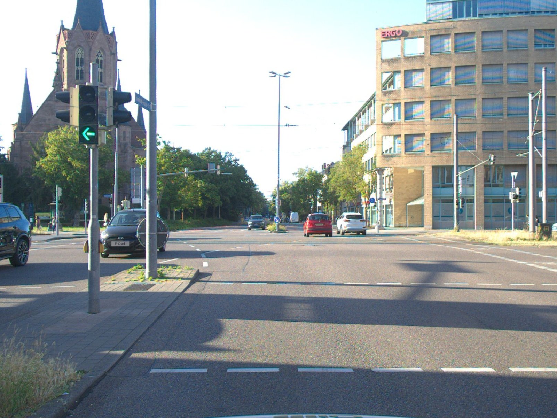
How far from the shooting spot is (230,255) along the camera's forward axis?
61.9ft

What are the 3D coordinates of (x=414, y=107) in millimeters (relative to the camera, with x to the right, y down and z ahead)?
(15537, -10994, 63781)

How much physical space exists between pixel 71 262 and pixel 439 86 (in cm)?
5381

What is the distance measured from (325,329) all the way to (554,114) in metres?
62.1

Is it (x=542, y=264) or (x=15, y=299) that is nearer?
(x=15, y=299)

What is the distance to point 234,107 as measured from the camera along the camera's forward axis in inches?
1101

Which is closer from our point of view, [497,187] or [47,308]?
[47,308]

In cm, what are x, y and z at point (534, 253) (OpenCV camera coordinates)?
(879, 145, 1915)

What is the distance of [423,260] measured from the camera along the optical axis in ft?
54.3

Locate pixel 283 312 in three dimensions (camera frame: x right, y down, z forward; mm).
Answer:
(70, 1483, 8461)

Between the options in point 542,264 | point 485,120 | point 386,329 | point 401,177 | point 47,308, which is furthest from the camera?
point 401,177

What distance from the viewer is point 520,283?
38.4ft

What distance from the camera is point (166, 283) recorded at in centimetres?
1154

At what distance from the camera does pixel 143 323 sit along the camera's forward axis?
750 cm

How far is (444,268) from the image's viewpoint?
14.4 meters

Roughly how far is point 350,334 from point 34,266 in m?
12.2

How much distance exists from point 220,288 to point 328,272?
3.47 meters

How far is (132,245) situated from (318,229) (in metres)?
17.8

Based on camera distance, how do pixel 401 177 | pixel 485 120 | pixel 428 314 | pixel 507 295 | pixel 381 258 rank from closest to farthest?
pixel 428 314 < pixel 507 295 < pixel 381 258 < pixel 485 120 < pixel 401 177

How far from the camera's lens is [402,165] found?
6404 cm

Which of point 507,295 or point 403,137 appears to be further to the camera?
point 403,137

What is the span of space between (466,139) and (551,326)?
190 ft

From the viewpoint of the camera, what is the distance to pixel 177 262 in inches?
648
